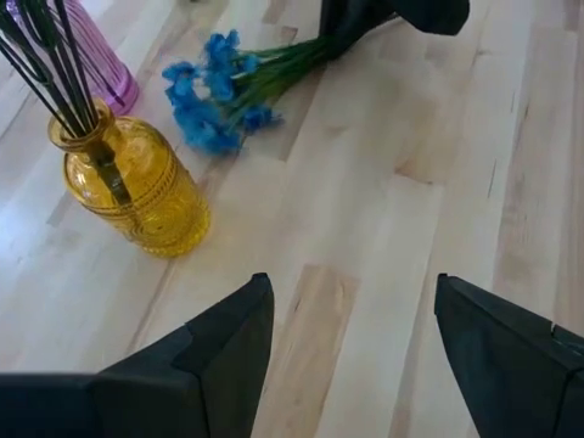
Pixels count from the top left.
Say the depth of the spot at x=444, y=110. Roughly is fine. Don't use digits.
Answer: three hundred thirty-nine millimetres
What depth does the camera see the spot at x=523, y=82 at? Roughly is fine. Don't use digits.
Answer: three hundred forty-one millimetres
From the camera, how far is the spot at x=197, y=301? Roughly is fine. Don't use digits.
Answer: two hundred ninety-five millimetres
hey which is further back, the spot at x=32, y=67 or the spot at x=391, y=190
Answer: the spot at x=391, y=190
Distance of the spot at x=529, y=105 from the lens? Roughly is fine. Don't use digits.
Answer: three hundred thirty millimetres
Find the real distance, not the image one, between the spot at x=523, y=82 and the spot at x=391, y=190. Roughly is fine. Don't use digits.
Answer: one hundred sixty-seven millimetres
